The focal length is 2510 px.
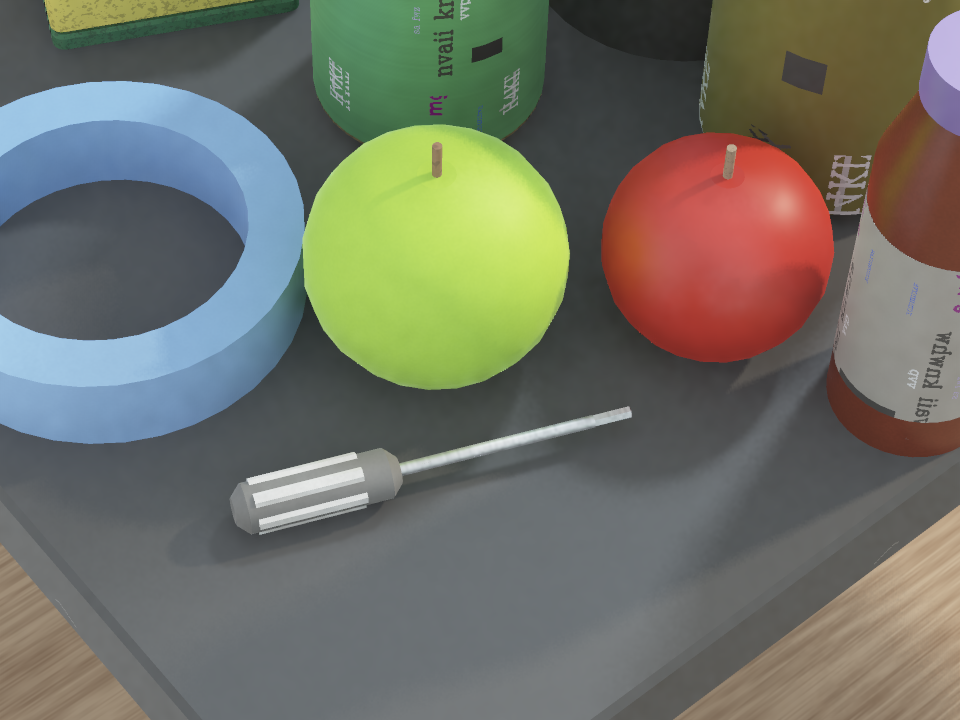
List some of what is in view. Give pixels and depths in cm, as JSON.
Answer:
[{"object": "screwdriver", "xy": [364, 478], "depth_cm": 62.0}]

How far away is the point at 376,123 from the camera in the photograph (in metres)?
0.69

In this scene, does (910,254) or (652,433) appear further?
(652,433)

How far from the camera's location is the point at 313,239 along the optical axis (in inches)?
24.61

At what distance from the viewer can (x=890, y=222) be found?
23.08 inches

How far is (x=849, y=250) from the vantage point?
686 millimetres

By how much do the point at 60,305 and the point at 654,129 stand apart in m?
0.17

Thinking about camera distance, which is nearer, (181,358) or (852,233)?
(181,358)

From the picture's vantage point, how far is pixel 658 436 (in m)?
0.65

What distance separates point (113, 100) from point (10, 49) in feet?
0.20

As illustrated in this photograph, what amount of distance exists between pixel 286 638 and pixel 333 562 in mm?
24

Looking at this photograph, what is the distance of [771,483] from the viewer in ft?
2.09

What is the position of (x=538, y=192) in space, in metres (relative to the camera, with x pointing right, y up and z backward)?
(0.015, 0.042, -0.626)

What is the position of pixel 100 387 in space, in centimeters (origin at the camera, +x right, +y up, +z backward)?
(-9.4, -0.7, -62.2)

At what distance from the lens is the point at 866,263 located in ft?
1.98

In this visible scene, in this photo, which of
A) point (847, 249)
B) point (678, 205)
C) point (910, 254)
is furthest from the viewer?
point (847, 249)

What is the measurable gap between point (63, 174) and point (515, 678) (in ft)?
0.65

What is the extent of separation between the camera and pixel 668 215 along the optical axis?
625 millimetres
